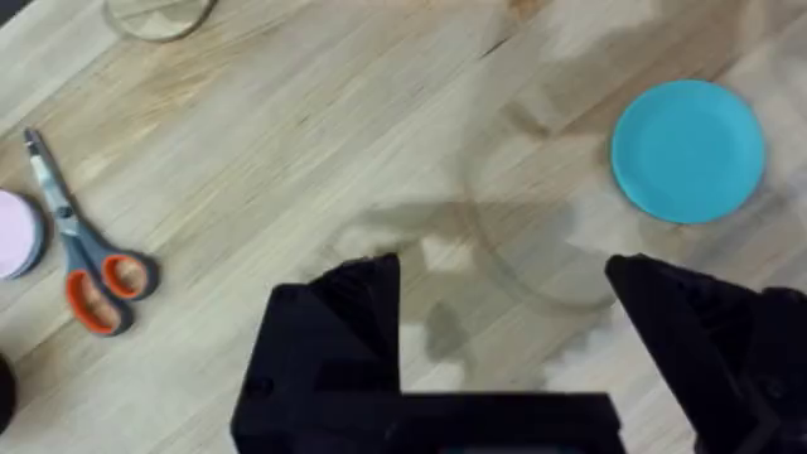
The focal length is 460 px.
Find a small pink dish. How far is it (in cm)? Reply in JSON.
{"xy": [19, 236], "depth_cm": 41.1}
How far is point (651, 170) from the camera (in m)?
0.37
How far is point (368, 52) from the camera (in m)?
0.40
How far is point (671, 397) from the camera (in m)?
0.36
